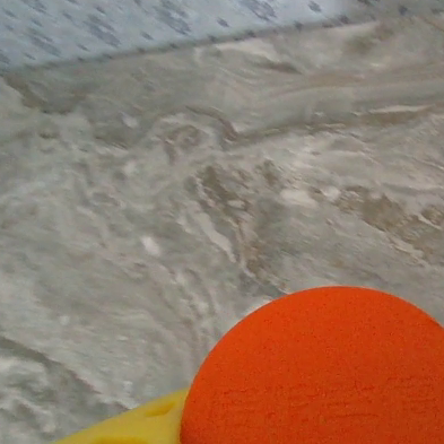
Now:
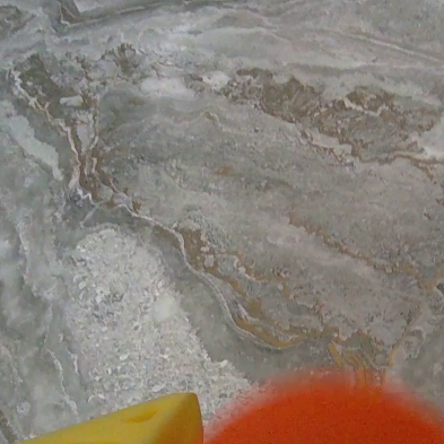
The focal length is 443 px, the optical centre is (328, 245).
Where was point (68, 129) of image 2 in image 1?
[235, 225]
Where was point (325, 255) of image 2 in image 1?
hidden
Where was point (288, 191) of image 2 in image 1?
[379, 282]
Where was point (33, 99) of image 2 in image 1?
[211, 201]
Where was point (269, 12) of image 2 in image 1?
[367, 139]
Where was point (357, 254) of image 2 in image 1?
hidden
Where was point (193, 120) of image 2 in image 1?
[316, 224]
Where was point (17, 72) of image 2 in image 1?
[199, 179]
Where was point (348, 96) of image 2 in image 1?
[421, 212]
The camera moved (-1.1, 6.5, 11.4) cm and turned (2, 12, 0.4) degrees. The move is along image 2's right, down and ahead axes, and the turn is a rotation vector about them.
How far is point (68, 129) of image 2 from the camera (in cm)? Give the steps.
In image 1: (235, 225)
Lens distortion: small
With the camera's turn undone = (235, 225) rotated by (-2, -12, -0.4) degrees = (132, 241)
Disparity in y = 241 - 129 = 112 px
Pixels from centre = 241 - 245 = -4 px
Depth = (focal length * move down - pixels from centre * move ahead) / disparity = (443 * 6.5 - (-4) * 11.4) / 112 = (2879.5 - (-45.6)) / 112 = 2925.1 / 112 = 26.1 cm
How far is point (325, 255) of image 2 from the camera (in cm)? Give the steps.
In image 1: hidden, so can't triangulate
Depth ≈ 19.6 cm
